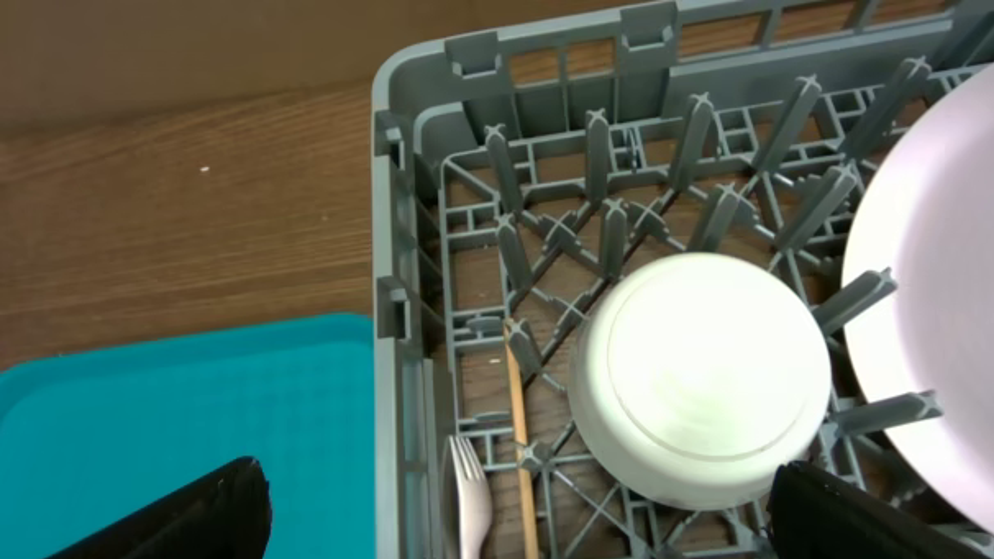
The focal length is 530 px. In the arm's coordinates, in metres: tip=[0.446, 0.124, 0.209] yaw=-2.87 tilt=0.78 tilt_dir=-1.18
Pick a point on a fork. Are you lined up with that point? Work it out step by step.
Fork: at (471, 509)
Going straight down, the gripper lands at: (564, 486)
Gap right in the image ~ -0.045 m
Gap up in the image ~ -0.010 m
Image right, in the arm's axes = (cos(yaw), sin(yaw)) = (cos(-2.87), sin(-2.87)) = (-0.963, -0.268)
Image up, in the arm's axes = (-sin(yaw), cos(yaw)) = (0.268, -0.963)
Move = gap right * image right + gap up * image up = -0.045 * (-0.963, -0.268) + (-0.010) * (0.268, -0.963) = (0.041, 0.022) m
Target = tip + move = (0.446, 0.124) + (0.041, 0.022) = (0.487, 0.146) m
Length of the move = sqrt(0.041**2 + 0.022**2) = 0.047 m
Lined up (within 0.02 m)? 0.047 >= 0.02, so no
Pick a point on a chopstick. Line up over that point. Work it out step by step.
Chopstick: at (522, 459)
Going straight down, the gripper lands at: (564, 486)
Gap right in the image ~ -0.021 m
Gap up in the image ~ 0.013 m
Image right, in the arm's axes = (cos(yaw), sin(yaw)) = (cos(-2.87), sin(-2.87)) = (-0.963, -0.268)
Image up, in the arm's axes = (-sin(yaw), cos(yaw)) = (0.268, -0.963)
Move = gap right * image right + gap up * image up = -0.021 * (-0.963, -0.268) + 0.013 * (0.268, -0.963) = (0.024, -0.007) m
Target = tip + move = (0.446, 0.124) + (0.024, -0.007) = (0.470, 0.117) m
Length of the move = sqrt(0.024**2 + (-0.007)**2) = 0.025 m
Lined up before moving (within 0.02 m)? 0.025 >= 0.02, so no
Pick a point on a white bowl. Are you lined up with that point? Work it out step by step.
White bowl: at (707, 386)
Going straight down, the gripper lands at: (564, 486)
Gap right in the image ~ 0.062 m
Gap up in the image ~ 0.039 m
Image right, in the arm's axes = (cos(yaw), sin(yaw)) = (cos(-2.87), sin(-2.87)) = (-0.963, -0.268)
Image up, in the arm's axes = (-sin(yaw), cos(yaw)) = (0.268, -0.963)
Move = gap right * image right + gap up * image up = 0.062 * (-0.963, -0.268) + 0.039 * (0.268, -0.963) = (-0.049, -0.054) m
Target = tip + move = (0.446, 0.124) + (-0.049, -0.054) = (0.397, 0.070) m
Length of the move = sqrt((-0.049)**2 + (-0.054)**2) = 0.073 m
Lined up (within 0.02 m)? 0.073 >= 0.02, so no
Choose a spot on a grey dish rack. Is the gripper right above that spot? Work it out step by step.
Grey dish rack: at (396, 195)
Going straight down, the gripper lands at: (564, 486)
Gap right in the image ~ -0.079 m
Gap up in the image ~ 0.137 m
Image right, in the arm's axes = (cos(yaw), sin(yaw)) = (cos(-2.87), sin(-2.87)) = (-0.963, -0.268)
Image up, in the arm's axes = (-sin(yaw), cos(yaw)) = (0.268, -0.963)
Move = gap right * image right + gap up * image up = -0.079 * (-0.963, -0.268) + 0.137 * (0.268, -0.963) = (0.113, -0.111) m
Target = tip + move = (0.446, 0.124) + (0.113, -0.111) = (0.559, 0.013) m
Length of the move = sqrt(0.113**2 + (-0.111)**2) = 0.158 m
Lined up (within 0.02 m)? 0.158 >= 0.02, so no
